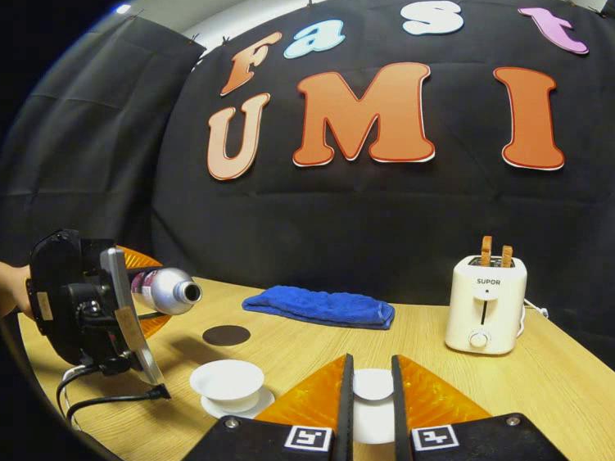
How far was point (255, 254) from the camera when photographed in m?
0.804

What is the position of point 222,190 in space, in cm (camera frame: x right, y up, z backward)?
(-29.9, 15.5, -86.3)

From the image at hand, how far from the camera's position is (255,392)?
0.677 ft

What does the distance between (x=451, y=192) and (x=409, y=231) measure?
13.8 cm

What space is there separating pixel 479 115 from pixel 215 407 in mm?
703

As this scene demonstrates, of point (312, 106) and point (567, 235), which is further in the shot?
point (312, 106)

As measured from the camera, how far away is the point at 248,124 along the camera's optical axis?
80.0cm

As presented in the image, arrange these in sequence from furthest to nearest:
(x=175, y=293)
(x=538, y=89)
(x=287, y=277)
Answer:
(x=287, y=277), (x=538, y=89), (x=175, y=293)

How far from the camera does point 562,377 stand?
0.162 m

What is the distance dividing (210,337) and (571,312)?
2.638ft

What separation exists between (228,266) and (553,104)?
3.496 feet

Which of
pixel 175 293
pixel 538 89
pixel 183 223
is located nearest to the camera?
pixel 175 293

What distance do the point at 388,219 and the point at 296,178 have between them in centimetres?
28.2

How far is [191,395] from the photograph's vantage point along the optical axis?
0.257m

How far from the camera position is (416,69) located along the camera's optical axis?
1.591 ft

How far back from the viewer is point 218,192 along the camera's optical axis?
0.876 meters

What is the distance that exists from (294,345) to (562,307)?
23.92 inches

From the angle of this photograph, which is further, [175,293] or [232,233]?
[232,233]

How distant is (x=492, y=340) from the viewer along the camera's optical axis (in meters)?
0.281

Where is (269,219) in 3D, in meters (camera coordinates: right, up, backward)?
(-0.112, 0.035, -0.763)

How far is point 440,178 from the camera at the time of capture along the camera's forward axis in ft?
1.625

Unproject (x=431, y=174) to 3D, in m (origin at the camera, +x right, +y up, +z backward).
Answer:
(0.262, 0.141, -0.506)
